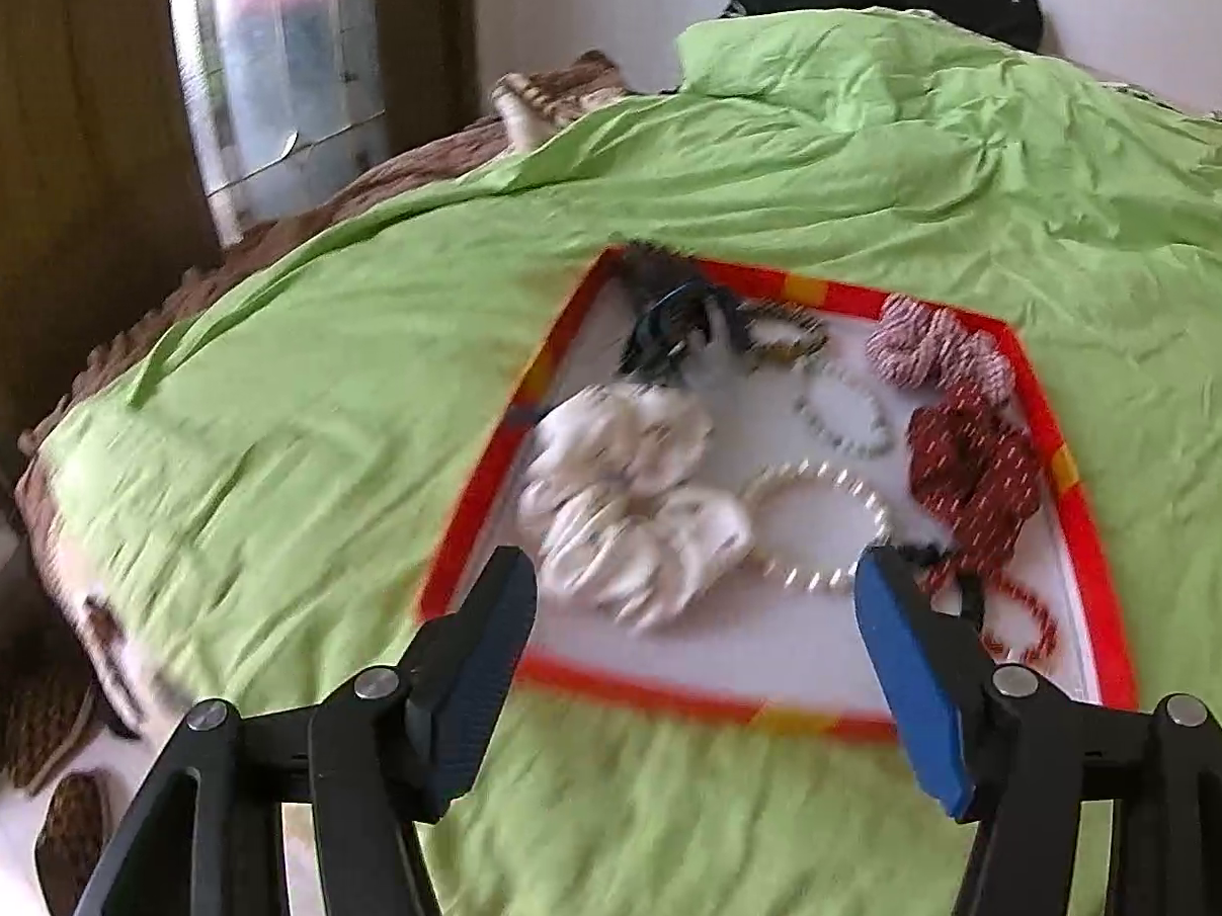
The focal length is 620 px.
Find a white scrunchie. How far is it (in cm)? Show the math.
Pixel: (615, 443)
Endpoints: (595, 386), (663, 621)
Size in the image = sqrt((663 - 595)**2 + (621 - 386)**2) = 245 px
Real size ~ 8.5 cm
Depth = focal length * real size / size in the image = 620 * 8.5 / 245 = 21.5 cm
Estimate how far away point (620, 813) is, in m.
0.160
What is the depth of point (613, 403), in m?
0.217
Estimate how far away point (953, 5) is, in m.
0.616
